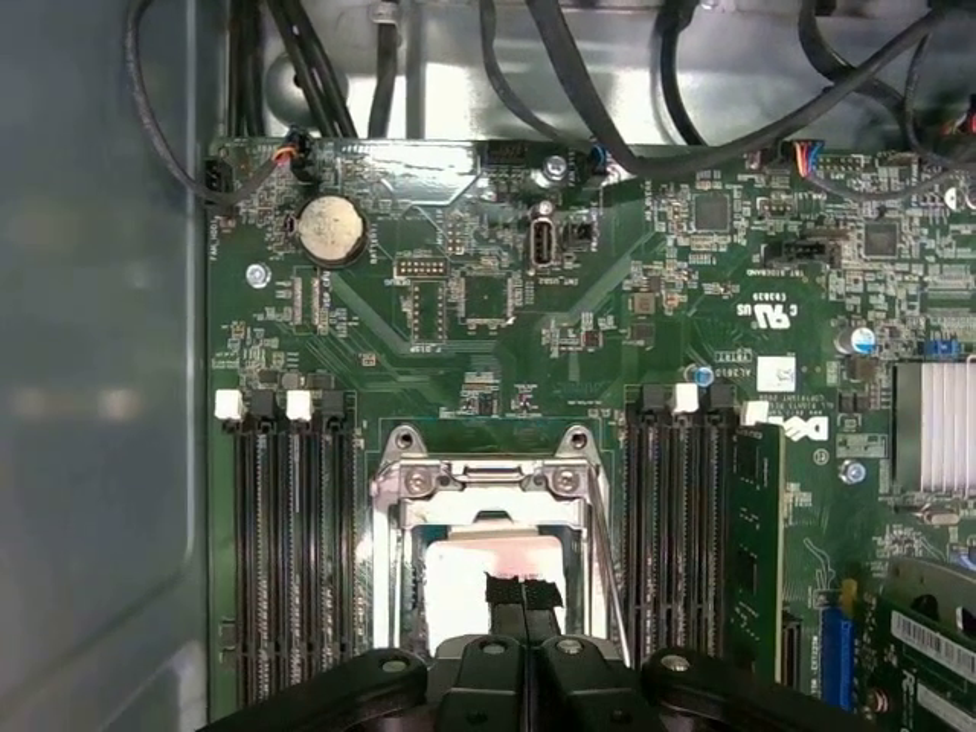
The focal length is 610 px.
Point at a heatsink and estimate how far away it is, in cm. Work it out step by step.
Position in the image: (934, 392)
Edges: (935, 363), (935, 496)
Size in the image = 496 - 363 = 133 px
Physical size ≈ 4.3 cm
Depth = focal length · physical size / size in the image = 610 · 4.3 / 133 = 19.7 cm
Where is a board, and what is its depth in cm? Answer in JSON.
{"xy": [734, 275], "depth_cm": 20.1}
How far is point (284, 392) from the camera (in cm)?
19.4
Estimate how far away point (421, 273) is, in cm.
19.6
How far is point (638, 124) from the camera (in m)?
0.212
